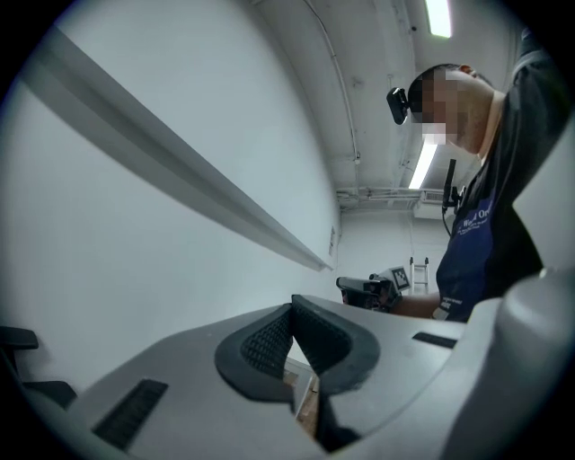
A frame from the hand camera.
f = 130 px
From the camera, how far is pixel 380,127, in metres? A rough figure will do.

1.49 metres, roughly.

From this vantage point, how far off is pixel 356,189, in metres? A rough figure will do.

That's 2.57 metres.

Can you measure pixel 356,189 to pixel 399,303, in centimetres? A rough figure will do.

That's roughly 274 centimetres.

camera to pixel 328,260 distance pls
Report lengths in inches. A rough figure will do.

Roughly 95 inches from the viewpoint.

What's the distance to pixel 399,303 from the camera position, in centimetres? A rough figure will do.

Estimated at 27 centimetres.

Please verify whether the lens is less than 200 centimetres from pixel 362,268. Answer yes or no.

No

